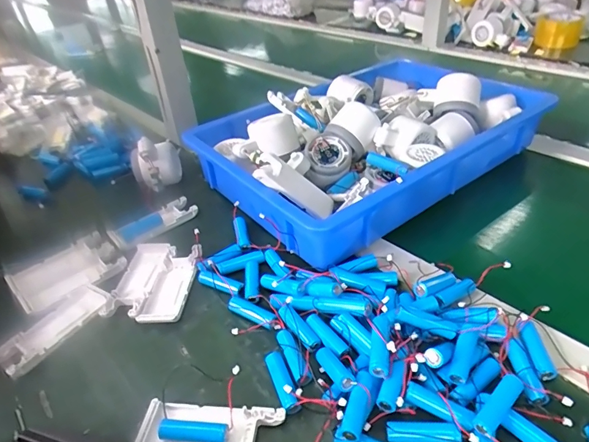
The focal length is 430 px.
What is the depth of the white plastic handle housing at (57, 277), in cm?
47.4
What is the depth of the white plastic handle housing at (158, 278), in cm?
45.4
